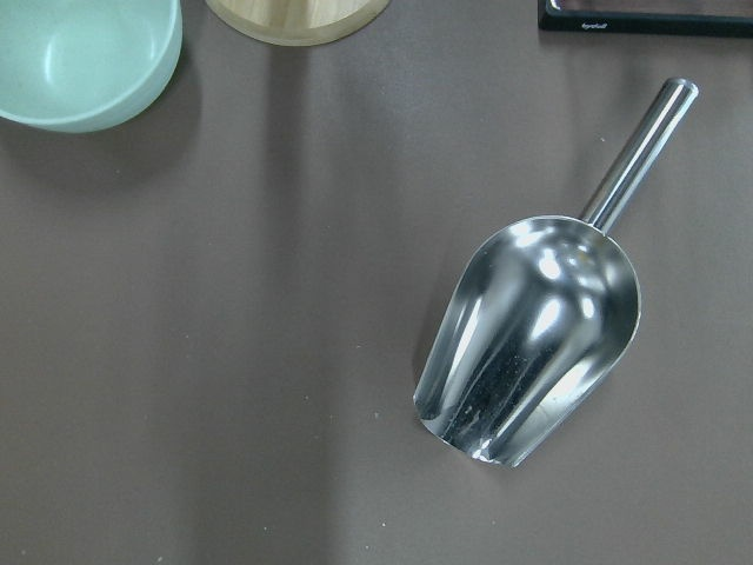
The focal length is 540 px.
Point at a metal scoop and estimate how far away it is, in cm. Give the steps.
Position in the image: (528, 343)
Edge pixels: (457, 447), (689, 81)
Apparent size = sqrt((689 - 457)^2 + (447 - 81)^2) = 433 px
Physical size: about 23.8 cm
Depth = focal length * physical size / apparent size = 540 * 23.8 / 433 = 29.7 cm
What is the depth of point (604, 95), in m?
0.35
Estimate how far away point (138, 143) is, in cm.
35.0
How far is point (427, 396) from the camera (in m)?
0.32
